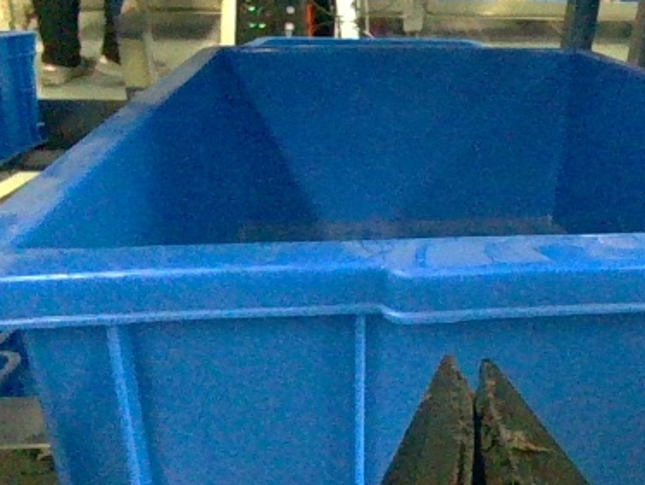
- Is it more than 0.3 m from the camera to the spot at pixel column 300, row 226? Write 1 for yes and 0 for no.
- 1
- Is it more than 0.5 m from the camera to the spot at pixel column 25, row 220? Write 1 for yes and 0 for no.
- 0
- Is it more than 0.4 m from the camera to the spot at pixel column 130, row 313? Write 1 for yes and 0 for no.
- 0
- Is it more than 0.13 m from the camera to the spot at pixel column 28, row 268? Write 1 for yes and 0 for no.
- 1
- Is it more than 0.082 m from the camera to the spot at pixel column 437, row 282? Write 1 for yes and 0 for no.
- 1
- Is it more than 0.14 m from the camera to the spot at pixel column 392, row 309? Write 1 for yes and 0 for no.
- 1
